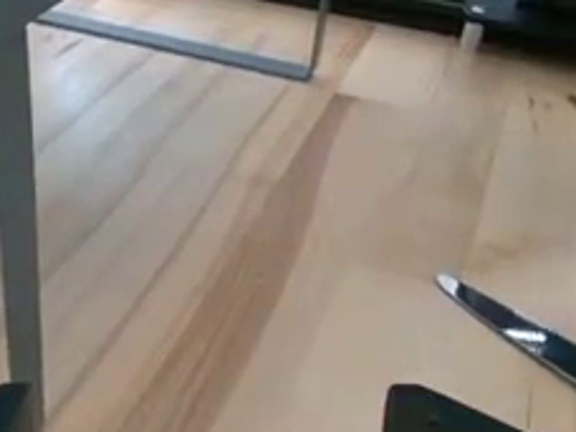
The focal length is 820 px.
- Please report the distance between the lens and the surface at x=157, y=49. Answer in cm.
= 51.0
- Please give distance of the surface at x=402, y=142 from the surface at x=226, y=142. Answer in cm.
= 9.3
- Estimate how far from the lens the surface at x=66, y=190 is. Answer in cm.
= 37.2
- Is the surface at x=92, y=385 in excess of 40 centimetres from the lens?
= nope
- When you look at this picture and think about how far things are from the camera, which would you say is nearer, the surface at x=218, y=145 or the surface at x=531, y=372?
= surface at x=531, y=372
